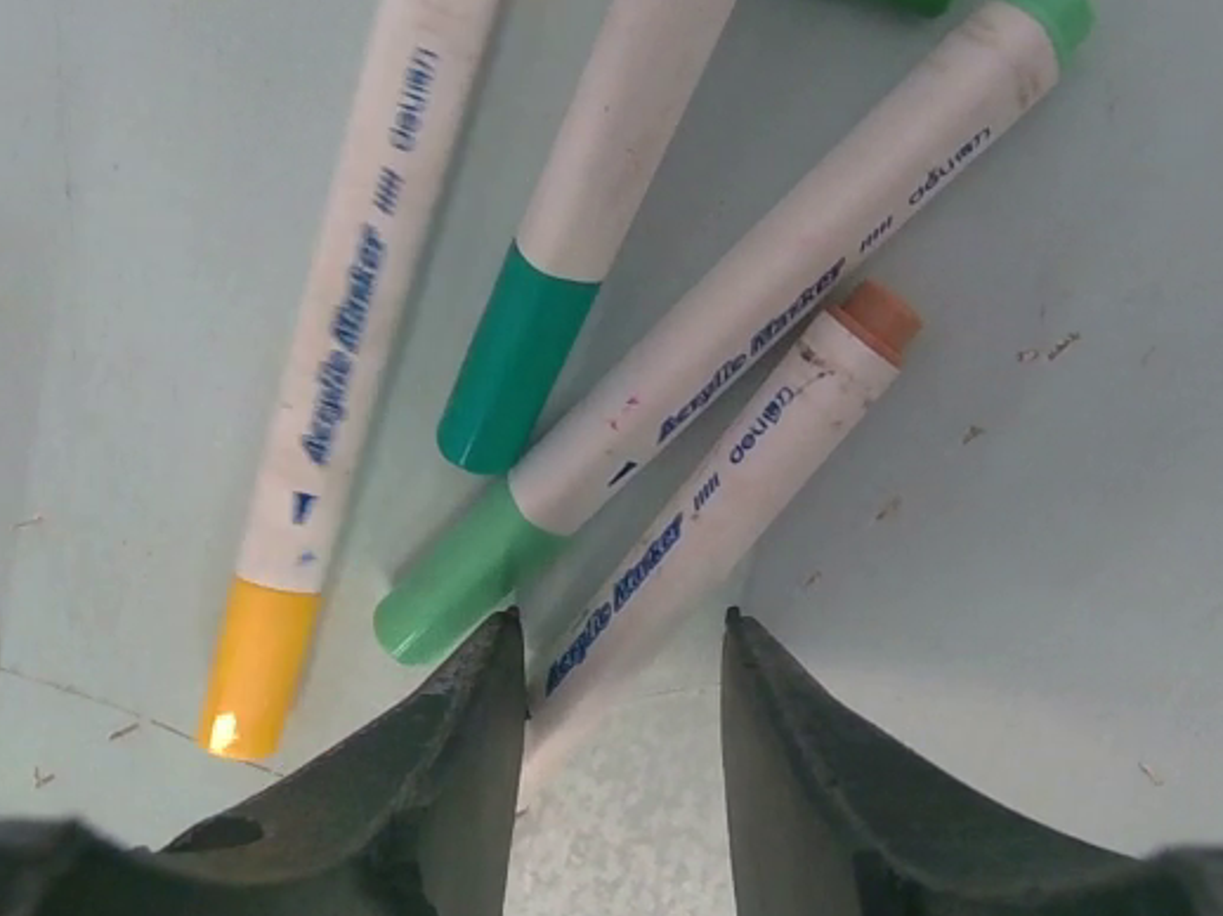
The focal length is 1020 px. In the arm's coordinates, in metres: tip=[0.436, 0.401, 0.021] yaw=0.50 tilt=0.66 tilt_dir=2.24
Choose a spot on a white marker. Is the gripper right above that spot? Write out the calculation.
White marker: at (827, 381)
Where the gripper would land: (621, 637)
Gap right in the picture ~ 0.028 m
Gap up in the picture ~ 0.038 m
Picture right, in the arm's axes = (cos(yaw), sin(yaw)) = (cos(0.50), sin(0.50)) = (0.878, 0.479)
Picture up, in the arm's axes = (-sin(yaw), cos(yaw)) = (-0.479, 0.878)
Move = gap right * picture right + gap up * picture up = 0.028 * (0.878, 0.479) + 0.038 * (-0.479, 0.878) = (0.006, 0.047) m
New position = tip + move = (0.436, 0.401) + (0.006, 0.047) = (0.442, 0.448) m
Length of the move = sqrt(0.006**2 + 0.047**2) = 0.047 m
Lined up (within 0.02 m)? 0.047 >= 0.02, so no
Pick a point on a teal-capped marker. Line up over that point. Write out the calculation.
Teal-capped marker: at (648, 72)
Where the gripper would land: (621, 637)
Gap right in the picture ~ 0.005 m
Gap up in the picture ~ 0.075 m
Picture right, in the arm's axes = (cos(yaw), sin(yaw)) = (cos(0.50), sin(0.50)) = (0.878, 0.479)
Picture up, in the arm's axes = (-sin(yaw), cos(yaw)) = (-0.479, 0.878)
Move = gap right * picture right + gap up * picture up = 0.005 * (0.878, 0.479) + 0.075 * (-0.479, 0.878) = (-0.032, 0.068) m
New position = tip + move = (0.436, 0.401) + (-0.032, 0.068) = (0.404, 0.469) m
Length of the move = sqrt((-0.032)**2 + 0.068**2) = 0.075 m
Lined up already (within 0.02 m)? 0.075 >= 0.02, so no
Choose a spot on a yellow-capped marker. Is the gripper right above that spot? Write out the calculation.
Yellow-capped marker: at (355, 249)
Where the gripper would land: (621, 637)
Gap right in the picture ~ -0.035 m
Gap up in the picture ~ 0.055 m
Picture right, in the arm's axes = (cos(yaw), sin(yaw)) = (cos(0.50), sin(0.50)) = (0.878, 0.479)
Picture up, in the arm's axes = (-sin(yaw), cos(yaw)) = (-0.479, 0.878)
Move = gap right * picture right + gap up * picture up = -0.035 * (0.878, 0.479) + 0.055 * (-0.479, 0.878) = (-0.057, 0.032) m
New position = tip + move = (0.436, 0.401) + (-0.057, 0.032) = (0.379, 0.433) m
Length of the move = sqrt((-0.057)**2 + 0.032**2) = 0.065 m
Lined up (within 0.02 m)? 0.065 >= 0.02, so no
